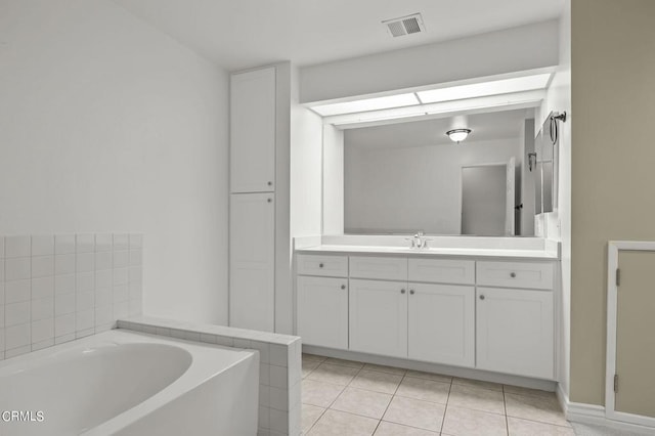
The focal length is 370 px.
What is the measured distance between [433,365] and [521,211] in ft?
4.35

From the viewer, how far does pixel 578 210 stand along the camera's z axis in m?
1.99

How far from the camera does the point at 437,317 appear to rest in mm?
2529

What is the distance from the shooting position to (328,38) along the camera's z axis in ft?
8.57

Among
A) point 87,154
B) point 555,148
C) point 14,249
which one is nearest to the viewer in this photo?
point 14,249

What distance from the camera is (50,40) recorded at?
1.85 metres

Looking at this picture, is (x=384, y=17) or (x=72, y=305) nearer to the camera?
(x=72, y=305)

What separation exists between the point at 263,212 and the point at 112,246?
3.80 ft

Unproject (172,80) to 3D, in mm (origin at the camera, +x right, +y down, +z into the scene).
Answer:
(-1079, -958, 2590)

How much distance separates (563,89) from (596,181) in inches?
23.9

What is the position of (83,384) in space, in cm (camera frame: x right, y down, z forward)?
(-111, 76, 170)

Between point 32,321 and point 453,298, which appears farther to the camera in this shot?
point 453,298

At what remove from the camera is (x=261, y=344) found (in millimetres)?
1707

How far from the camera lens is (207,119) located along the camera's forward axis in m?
2.92

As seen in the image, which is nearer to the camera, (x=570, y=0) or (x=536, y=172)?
(x=570, y=0)

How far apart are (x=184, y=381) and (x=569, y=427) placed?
1.93 m

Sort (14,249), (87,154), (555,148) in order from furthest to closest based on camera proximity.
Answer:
(555,148)
(87,154)
(14,249)

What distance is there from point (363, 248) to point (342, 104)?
4.04ft

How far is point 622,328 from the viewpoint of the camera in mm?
1913

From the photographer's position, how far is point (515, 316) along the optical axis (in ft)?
7.65

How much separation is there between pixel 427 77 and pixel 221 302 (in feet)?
7.74

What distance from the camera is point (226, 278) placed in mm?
3111

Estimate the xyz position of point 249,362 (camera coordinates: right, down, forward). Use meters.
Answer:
(-0.35, 0.64, 1.65)
